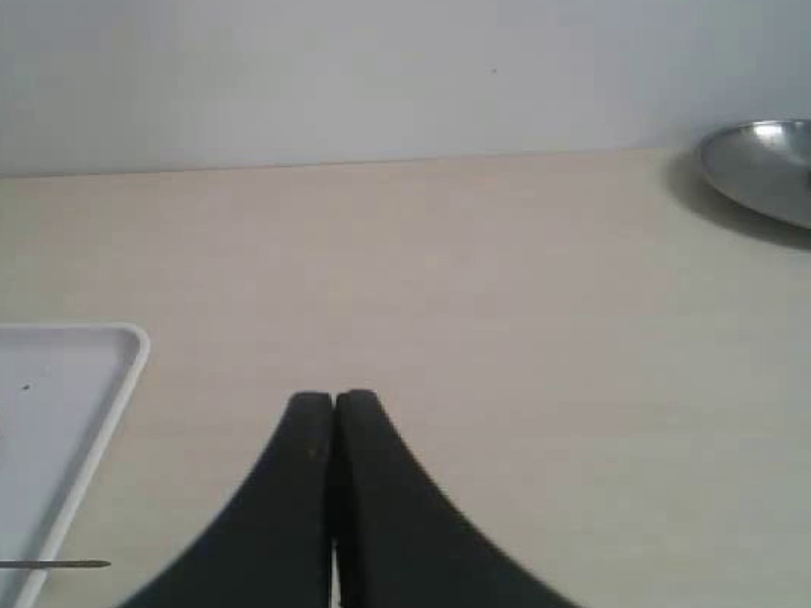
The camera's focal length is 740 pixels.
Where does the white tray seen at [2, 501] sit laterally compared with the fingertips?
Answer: Laterally, the white tray seen at [2, 501] lies away from the gripper tips by 0.157 m left.
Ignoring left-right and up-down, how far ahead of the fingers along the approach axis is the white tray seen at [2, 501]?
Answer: The white tray seen at [2, 501] lies ahead of the gripper tips, along the gripper axis, by 0.199 m.
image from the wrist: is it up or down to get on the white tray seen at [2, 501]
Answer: To point right at the white tray seen at [2, 501], the image-frame shift for the gripper is down.
